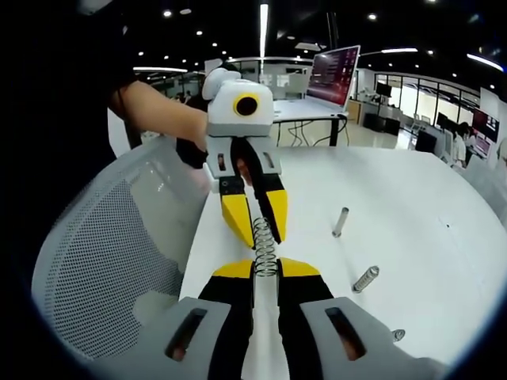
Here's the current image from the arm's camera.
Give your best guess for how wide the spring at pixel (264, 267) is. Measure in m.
I'd estimate 0.016 m.
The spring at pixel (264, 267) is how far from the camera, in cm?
11.7 cm, roughly.
